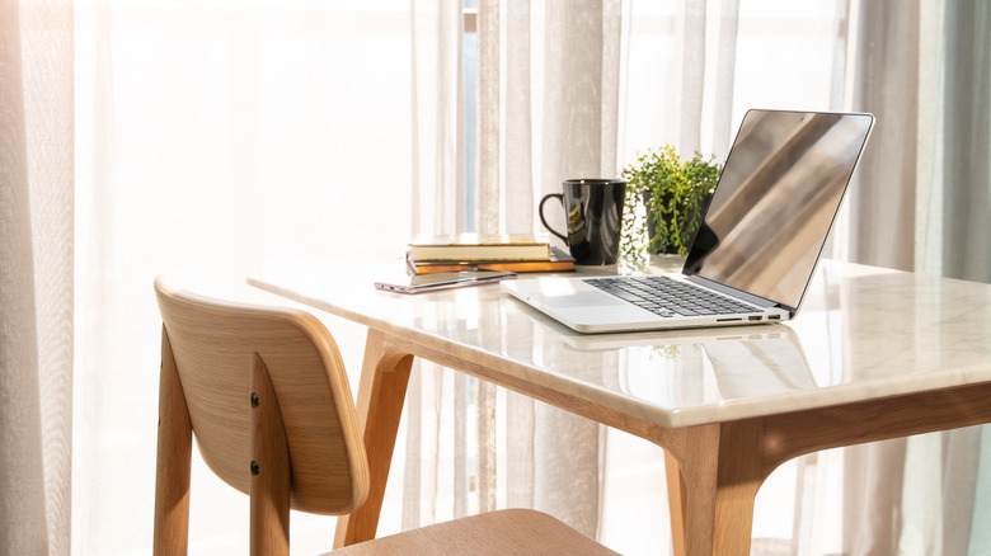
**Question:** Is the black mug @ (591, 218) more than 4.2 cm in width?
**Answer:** yes

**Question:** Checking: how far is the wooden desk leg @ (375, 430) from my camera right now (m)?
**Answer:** Around 1.975 m.

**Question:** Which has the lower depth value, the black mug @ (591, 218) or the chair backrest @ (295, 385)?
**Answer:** Going with the chair backrest.

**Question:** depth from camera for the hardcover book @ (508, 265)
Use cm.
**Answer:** Maybe 190.2 cm.

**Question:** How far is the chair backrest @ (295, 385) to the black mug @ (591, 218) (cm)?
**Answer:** Looks like 62.9 cm.

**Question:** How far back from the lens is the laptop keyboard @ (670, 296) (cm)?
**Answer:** 166.1 cm from the camera.

